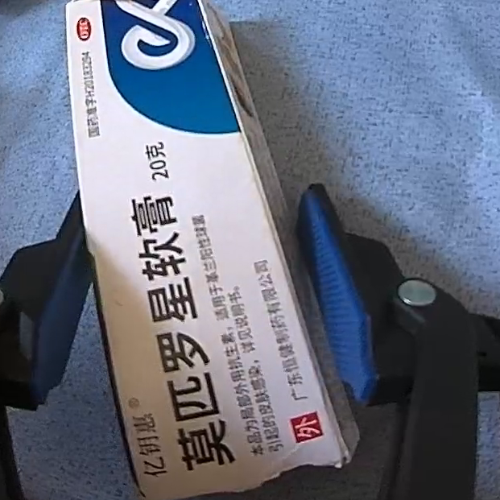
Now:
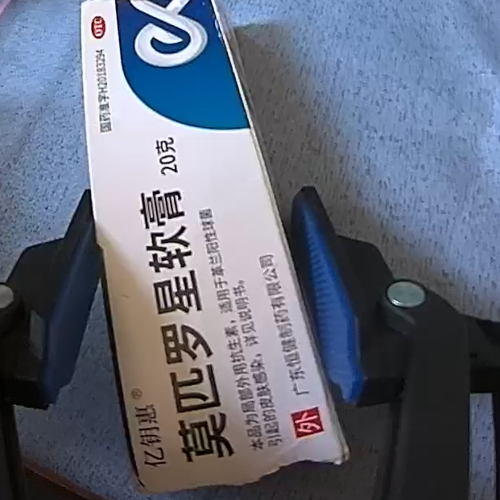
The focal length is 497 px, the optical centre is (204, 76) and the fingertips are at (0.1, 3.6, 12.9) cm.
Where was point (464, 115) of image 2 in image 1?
[452, 139]
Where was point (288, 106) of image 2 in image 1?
[269, 129]
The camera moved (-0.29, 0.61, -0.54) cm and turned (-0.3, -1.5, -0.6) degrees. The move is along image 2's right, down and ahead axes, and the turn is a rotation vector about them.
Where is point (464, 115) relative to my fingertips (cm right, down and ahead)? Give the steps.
Same point in image 1: (452, 139)
Lens distortion: large, but it has little effect on this depth
With the camera's turn undone = (452, 139) rotated by (0.3, 1.5, 0.6) degrees = (468, 140)
Shift in y = 140 - 115 = 25 px
Pixels from centre = 140 - 76 = 64 px
Depth = (focal length * move down - pixels from centre * move ahead) / shift = (497 * 0.61 - 64 * (-0.54)) / 25 = (303.17 - (-34.56)) / 25 = 337.73 / 25 = 13.5 cm
Right of the camera ~ 7.8 cm
Down from the camera ~ 1.2 cm
From the fingertips = (right, down, depth) - fingertips = (7.8, 1.2, 13.5) - (0.1, 3.6, 12.9) = (7.7, -2.4, 0.6) cm
Between the fingers? no
